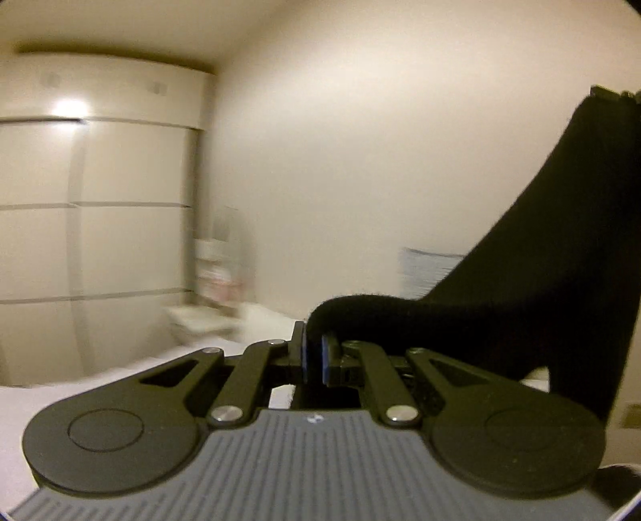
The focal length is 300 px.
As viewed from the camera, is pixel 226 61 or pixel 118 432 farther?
pixel 226 61

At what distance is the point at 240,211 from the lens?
5.892 ft

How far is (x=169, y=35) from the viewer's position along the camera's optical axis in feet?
5.075

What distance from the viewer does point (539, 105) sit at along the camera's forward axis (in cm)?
60.7

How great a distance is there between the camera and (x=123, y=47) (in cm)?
154.1

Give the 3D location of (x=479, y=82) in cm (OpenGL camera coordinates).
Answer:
(53.6, 56.6, -73.7)

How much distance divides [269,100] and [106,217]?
4.496 feet

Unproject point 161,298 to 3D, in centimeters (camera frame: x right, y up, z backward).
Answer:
(-115.8, -32.3, -201.4)

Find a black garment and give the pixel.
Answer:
(561, 261)

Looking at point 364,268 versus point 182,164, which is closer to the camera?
point 364,268

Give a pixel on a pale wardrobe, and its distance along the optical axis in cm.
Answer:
(99,240), 167.8 cm

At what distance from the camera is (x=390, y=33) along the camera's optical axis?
94.0cm

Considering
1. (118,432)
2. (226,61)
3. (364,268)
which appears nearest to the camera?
(118,432)

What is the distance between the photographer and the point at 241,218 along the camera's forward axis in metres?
1.774

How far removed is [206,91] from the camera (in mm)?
2111

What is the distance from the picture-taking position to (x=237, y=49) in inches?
72.61

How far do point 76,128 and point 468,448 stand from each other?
2.438 metres

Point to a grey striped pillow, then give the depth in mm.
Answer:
[429, 272], 893 mm

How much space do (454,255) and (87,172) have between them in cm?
224.0

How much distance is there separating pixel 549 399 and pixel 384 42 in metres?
1.313
